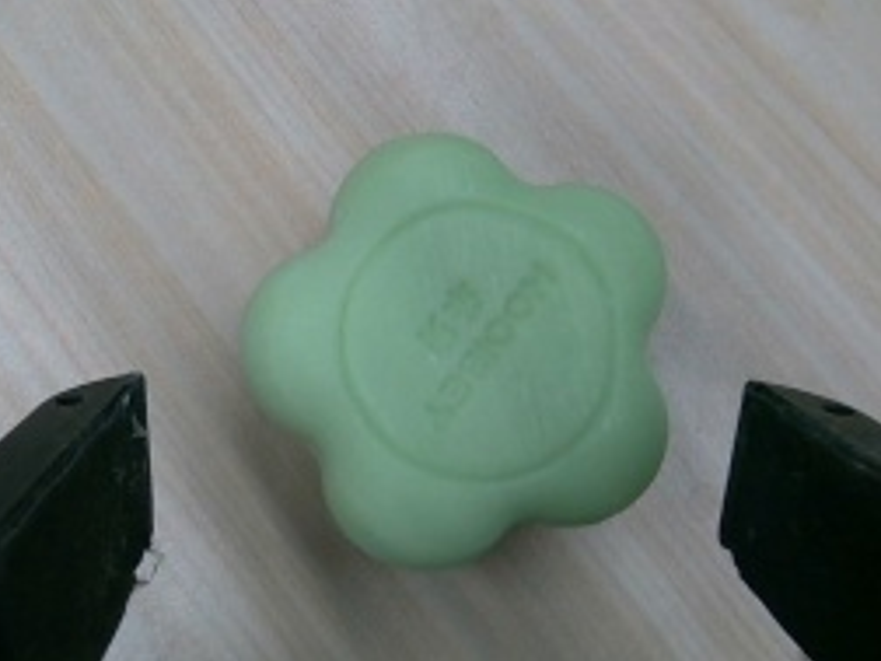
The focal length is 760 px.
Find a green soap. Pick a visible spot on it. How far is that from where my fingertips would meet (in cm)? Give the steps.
Where the fingertips would meet: pixel (422, 404), depth ≈ 11.2 cm
Green soap: pixel (449, 333), depth ≈ 10.5 cm
Forward = object depth - fingertip depth = 10.5 - 11.2 = -0.7 cm
Right of the fingertips ≈ 0.3 cm
Down from the fingertips ≈ -1.0 cm
Total distance = √(forward² + right² + down²) = √((-0.7)² + 0.3² + (-1.0)²) = 1.3 cm
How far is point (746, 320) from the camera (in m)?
0.145
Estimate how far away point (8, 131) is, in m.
0.140
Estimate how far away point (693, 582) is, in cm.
14.1
